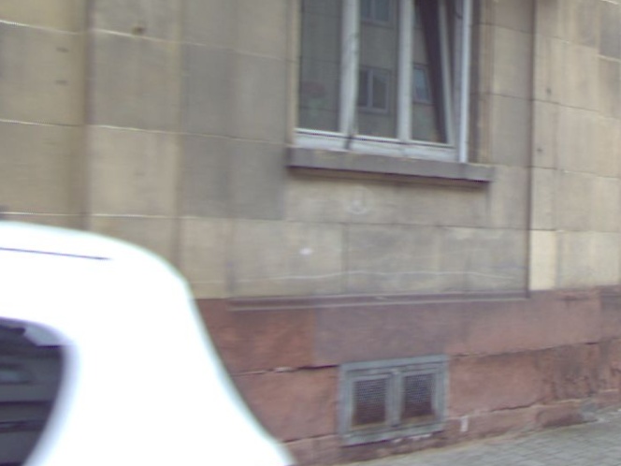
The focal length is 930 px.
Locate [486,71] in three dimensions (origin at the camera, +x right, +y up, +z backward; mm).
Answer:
(1226, 1072, -6330)

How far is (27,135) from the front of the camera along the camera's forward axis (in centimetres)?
471

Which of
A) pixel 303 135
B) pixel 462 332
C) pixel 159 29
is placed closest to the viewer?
pixel 159 29

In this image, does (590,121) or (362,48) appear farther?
(590,121)

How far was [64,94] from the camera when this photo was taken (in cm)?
481

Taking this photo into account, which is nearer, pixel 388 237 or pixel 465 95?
pixel 388 237

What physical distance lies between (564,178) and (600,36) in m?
1.29

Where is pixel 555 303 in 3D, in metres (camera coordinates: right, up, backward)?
(1.79, -0.49, -6.64)

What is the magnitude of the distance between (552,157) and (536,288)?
920 mm

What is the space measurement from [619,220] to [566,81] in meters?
1.30

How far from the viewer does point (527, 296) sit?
6.49m

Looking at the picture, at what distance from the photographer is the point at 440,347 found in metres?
5.98

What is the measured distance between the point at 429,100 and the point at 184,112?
2204mm

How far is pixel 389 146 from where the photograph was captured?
19.8 ft

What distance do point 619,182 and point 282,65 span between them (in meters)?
3.35

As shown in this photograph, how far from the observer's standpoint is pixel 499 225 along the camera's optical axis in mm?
6366

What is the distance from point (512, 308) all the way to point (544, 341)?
41cm

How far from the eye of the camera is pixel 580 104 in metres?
6.85

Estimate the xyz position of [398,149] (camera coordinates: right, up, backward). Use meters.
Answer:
(0.59, 0.53, -6.08)

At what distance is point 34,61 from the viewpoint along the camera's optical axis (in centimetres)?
473

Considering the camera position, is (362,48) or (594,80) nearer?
(362,48)

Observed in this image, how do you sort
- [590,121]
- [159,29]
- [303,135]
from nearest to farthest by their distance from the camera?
[159,29] < [303,135] < [590,121]

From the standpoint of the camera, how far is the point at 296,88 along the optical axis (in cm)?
543
